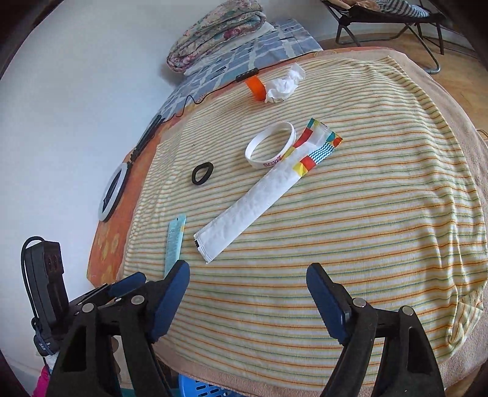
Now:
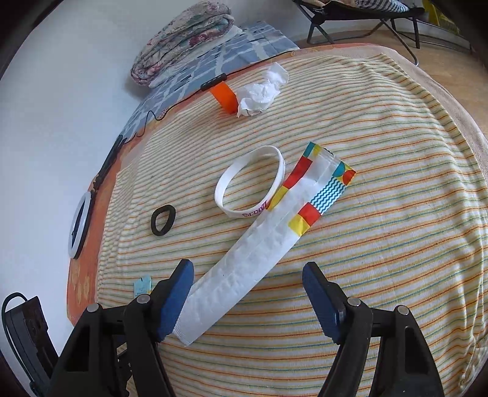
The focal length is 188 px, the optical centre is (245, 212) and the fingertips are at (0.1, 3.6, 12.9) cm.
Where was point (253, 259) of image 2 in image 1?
[267, 189]
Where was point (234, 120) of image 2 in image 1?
[263, 105]
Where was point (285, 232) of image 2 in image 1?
[290, 172]
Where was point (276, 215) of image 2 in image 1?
[286, 163]
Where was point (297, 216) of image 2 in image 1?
[299, 163]
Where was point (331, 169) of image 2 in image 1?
[326, 136]
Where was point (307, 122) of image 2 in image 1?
[316, 108]
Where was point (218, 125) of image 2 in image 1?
[250, 108]
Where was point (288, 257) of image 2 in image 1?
[292, 192]
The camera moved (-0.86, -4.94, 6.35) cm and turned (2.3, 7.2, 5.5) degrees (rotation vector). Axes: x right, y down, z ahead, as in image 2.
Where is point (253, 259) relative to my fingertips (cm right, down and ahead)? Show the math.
Same point in image 1: (267, 189)
Lens distortion: small
With the camera's turn undone = (267, 189) rotated by (-2.3, -7.2, -5.5) degrees = (241, 196)
Shift in y = 196 - 259 = -63 px
Pixels from centre = 196 - 212 = -16 px
Depth = (focal length · move down - pixels from centre · move ahead) / shift = (188 · (-4.94) - (-16) · 6.35) / (-63) = (-928.72 - (-101.6)) / (-63) = -827.12 / (-63) = 13.1 cm
Right of the camera = (x - centre x) · depth / focal length = (253 - 245) · 13.1 / 188 = 0.6 cm
Down from the camera = (y - centre y) · depth / focal length = (259 - 212) · 13.1 / 188 = 3.3 cm
From the fingertips = (right, down, depth) - fingertips = (0.6, 3.3, 13.1) - (0.1, 3.6, 12.9) = (0.5, -0.3, 0.2) cm
Between the fingers? yes
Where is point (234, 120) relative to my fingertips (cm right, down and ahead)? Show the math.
Same point in image 1: (263, 105)
Lens distortion: too large to triangulate
Depth by eye ≈ 22.3 cm
Right of the camera ≈ -1.4 cm
Down from the camera ≈ -11.9 cm
From the fingertips = (right, down, depth) - fingertips = (-1.4, -11.9, 22.3) - (0.1, 3.6, 12.9) = (-1.5, -15.5, 9.4) cm
Between the fingers? no
